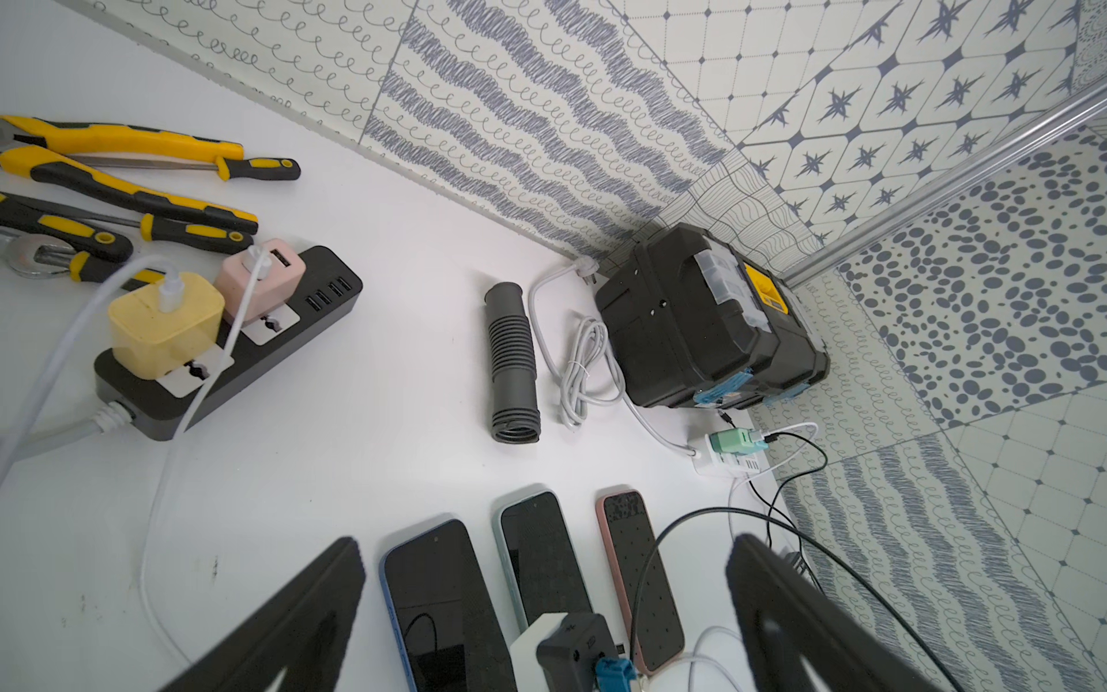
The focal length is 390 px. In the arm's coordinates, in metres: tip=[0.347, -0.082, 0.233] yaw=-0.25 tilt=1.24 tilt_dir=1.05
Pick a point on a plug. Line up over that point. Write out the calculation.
Plug: at (159, 339)
Spot straight below the gripper: (321, 624)
Gap right in the picture ≈ -0.123 m
Gap up in the picture ≈ 0.095 m
Picture right, in the arm's axes = (cos(yaw), sin(yaw)) = (cos(-0.25), sin(-0.25)) = (0.969, -0.247)
Picture up, in the arm's axes = (-sin(yaw), cos(yaw)) = (0.247, 0.969)
Move = gap right · picture right + gap up · picture up = -0.123 · (0.969, -0.247) + 0.095 · (0.247, 0.969) = (-0.096, 0.122) m
Goal = tip + move = (0.347, -0.082) + (-0.096, 0.122) = (0.251, 0.040) m
Distance to move = √((-0.096)² + 0.122²) = 0.155 m
Lined up already (within 0.02 m)? 0.155 ≥ 0.02, so no
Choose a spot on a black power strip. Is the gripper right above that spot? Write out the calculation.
Black power strip: at (328, 289)
Spot straight below the gripper: (321, 624)
Gap right in the picture ≈ -0.068 m
Gap up in the picture ≈ 0.194 m
Picture right, in the arm's axes = (cos(yaw), sin(yaw)) = (cos(-0.25), sin(-0.25)) = (0.969, -0.247)
Picture up, in the arm's axes = (-sin(yaw), cos(yaw)) = (0.247, 0.969)
Move = gap right · picture right + gap up · picture up = -0.068 · (0.969, -0.247) + 0.194 · (0.247, 0.969) = (-0.018, 0.205) m
Goal = tip + move = (0.347, -0.082) + (-0.018, 0.205) = (0.329, 0.123) m
Distance to move = √((-0.018)² + 0.205²) = 0.206 m
Lined up (within 0.02 m)? 0.206 ≥ 0.02, so no
